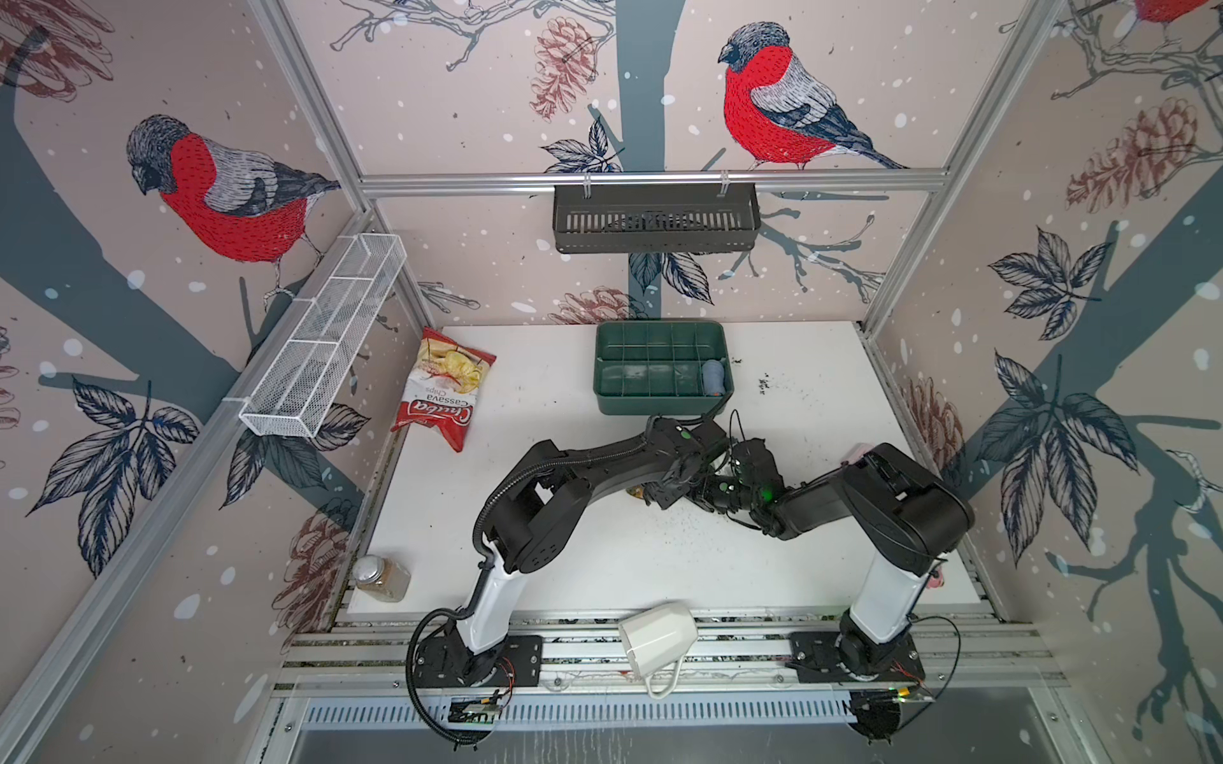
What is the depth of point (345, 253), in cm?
86.7
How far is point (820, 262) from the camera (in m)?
1.13
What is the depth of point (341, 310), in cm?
83.6
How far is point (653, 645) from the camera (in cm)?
69.6
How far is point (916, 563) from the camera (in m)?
0.48
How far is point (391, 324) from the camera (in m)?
1.12
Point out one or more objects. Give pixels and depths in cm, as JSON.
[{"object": "grey rolled item in tray", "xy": [713, 373], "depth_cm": 104.0}, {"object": "black hanging basket", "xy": [586, 221], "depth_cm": 94.7}, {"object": "glass jar with lid", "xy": [386, 580], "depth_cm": 76.2}, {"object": "red chips bag", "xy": [447, 374], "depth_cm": 105.2}, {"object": "white wire mesh basket", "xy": [290, 395], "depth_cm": 70.6}]
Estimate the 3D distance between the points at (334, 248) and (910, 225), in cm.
120.4
